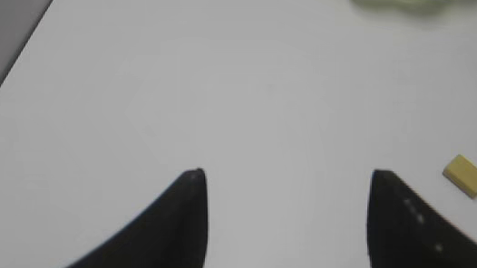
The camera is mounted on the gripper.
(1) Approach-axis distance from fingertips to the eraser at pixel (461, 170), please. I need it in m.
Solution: 0.233 meters
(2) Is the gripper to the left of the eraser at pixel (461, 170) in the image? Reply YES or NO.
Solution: YES
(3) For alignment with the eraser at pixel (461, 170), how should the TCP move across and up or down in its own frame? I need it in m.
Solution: 0.153 meters to the right, 0.132 meters down
